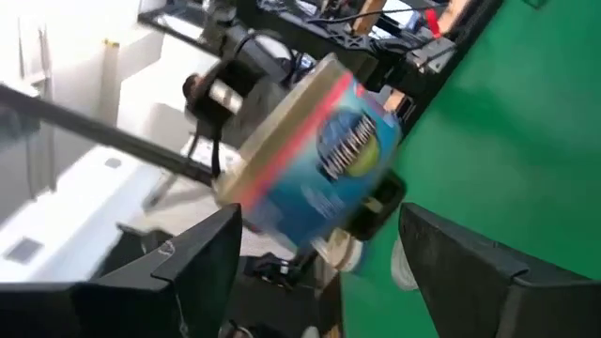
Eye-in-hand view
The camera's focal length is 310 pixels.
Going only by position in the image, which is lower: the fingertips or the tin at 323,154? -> the fingertips
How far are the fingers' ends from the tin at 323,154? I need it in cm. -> 2.3 cm
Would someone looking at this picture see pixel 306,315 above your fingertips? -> no
